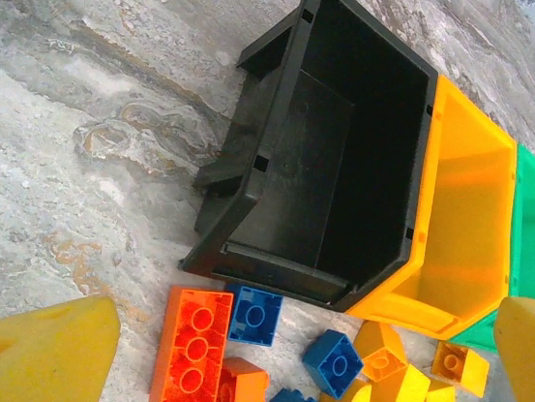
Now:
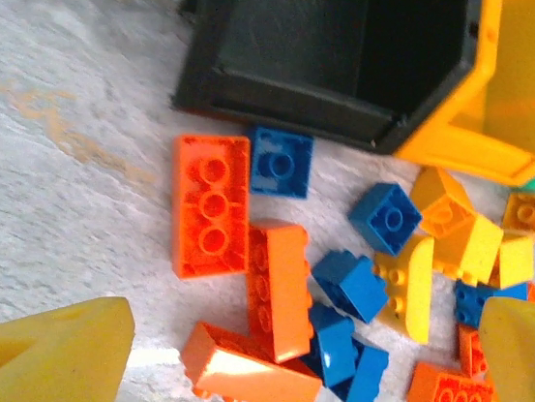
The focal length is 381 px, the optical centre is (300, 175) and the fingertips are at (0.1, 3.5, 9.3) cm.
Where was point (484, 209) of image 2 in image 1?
[416, 355]
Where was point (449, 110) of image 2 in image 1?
[390, 286]
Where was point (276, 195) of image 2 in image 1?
[247, 340]
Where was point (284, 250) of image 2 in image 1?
[249, 392]
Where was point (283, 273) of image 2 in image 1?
out of view
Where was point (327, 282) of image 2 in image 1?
out of view
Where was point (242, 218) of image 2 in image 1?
[217, 361]
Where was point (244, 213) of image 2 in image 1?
[220, 357]
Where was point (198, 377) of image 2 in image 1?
out of view
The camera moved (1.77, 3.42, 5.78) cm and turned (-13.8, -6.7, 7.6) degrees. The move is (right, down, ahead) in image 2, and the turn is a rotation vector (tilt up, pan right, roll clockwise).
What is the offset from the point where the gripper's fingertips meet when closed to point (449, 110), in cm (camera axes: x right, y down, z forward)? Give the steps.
Match in image 1: (390, 286)
Lens distortion: small
Without the rotation = (390, 286) rotated by (13.8, 6.7, -7.6) degrees = (442, 178)
Parallax in y = 178 - 110 = 68 px
Pixels from centre = 178 - 175 = 3 px
Depth = (focal length * move down - pixels from centre * move ahead) / parallax = (381 * 3.42 - 3 * 5.78) / 68 = (1303.02 - 17.34) / 68 = 1285.68 / 68 = 18.9 cm
Right of the camera = (x - centre x) * depth / focal length = (449 - 300) * 18.9 / 381 = 7.4 cm
Down from the camera = (y - centre y) * depth / focal length = (110 - 175) * 18.9 / 381 = -3.2 cm
Offset = (right, down, depth) - fingertips = (7.4, -3.2, 18.9) - (0.1, 3.5, 9.3) = (7.3, -6.7, 9.6) cm
Between the fingers? no
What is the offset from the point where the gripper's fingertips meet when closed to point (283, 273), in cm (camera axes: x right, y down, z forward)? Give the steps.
Match in image 1: out of view, so can't triangulate
Depth by eye: about 18.0 cm
Right of the camera = (x - centre x) * depth / focal length = (283 - 300) * 18.0 / 381 = -0.8 cm
Down from the camera = (y - centre y) * depth / focal length = (273 - 175) * 18.0 / 381 = 4.6 cm
Offset = (right, down, depth) - fingertips = (-0.8, 4.6, 18.0) - (0.1, 3.5, 9.3) = (-0.9, 1.1, 8.7) cm
Between the fingers? no
